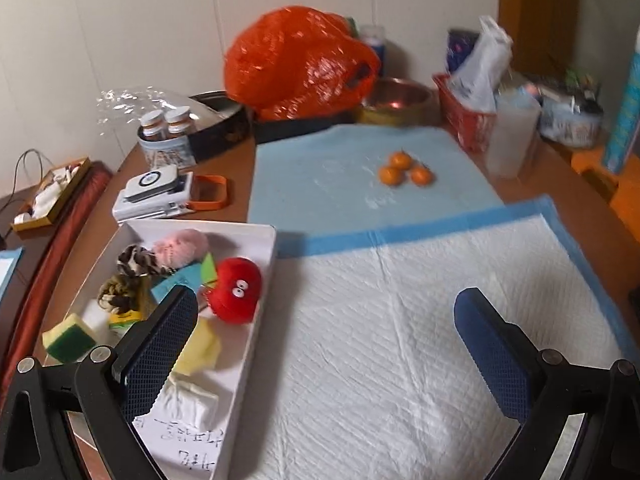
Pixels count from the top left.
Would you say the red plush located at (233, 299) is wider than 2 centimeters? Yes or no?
yes
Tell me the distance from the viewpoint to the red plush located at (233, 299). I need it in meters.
0.279
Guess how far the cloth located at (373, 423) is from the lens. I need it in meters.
0.228
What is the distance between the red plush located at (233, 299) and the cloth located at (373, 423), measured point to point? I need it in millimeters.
178
